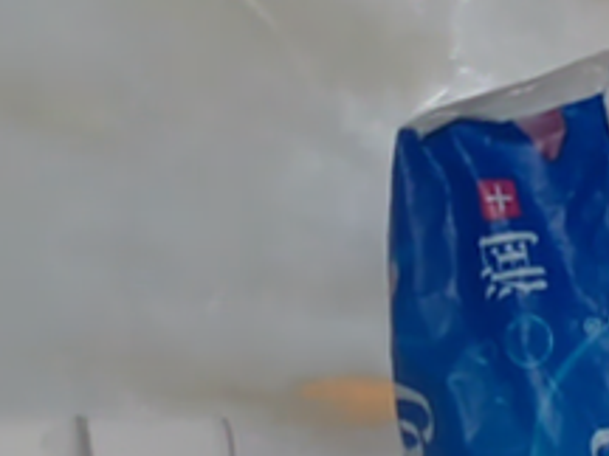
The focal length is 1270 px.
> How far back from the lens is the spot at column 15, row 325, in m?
Somewhere near 0.29 m.
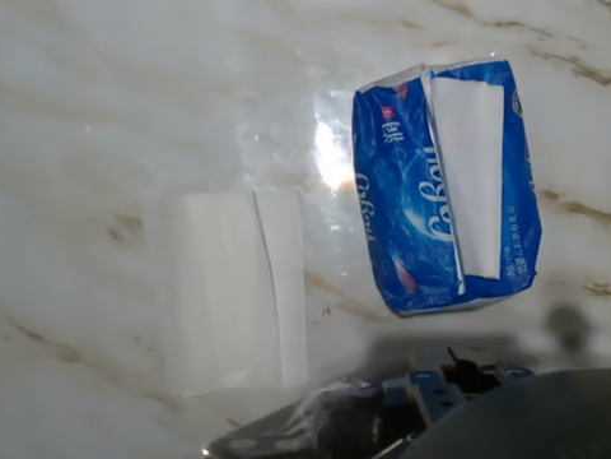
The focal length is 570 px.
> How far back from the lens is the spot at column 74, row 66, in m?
Somewhere near 0.41 m.
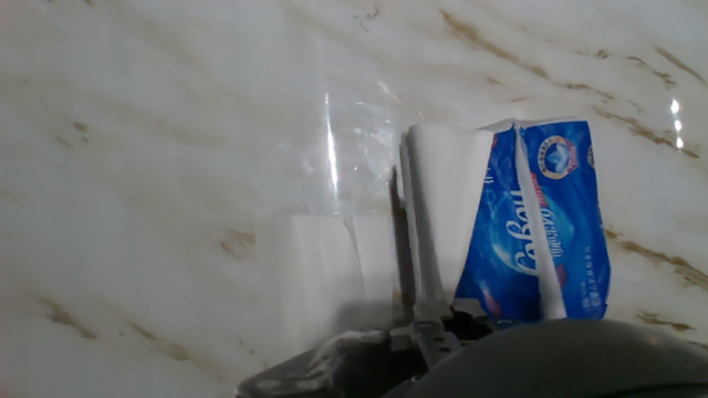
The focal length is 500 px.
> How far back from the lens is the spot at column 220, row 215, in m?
Somewhere near 0.38 m.
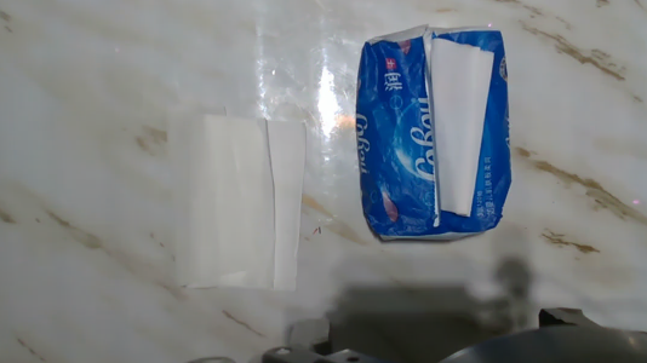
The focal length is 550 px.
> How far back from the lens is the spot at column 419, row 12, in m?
Somewhere near 0.43 m.
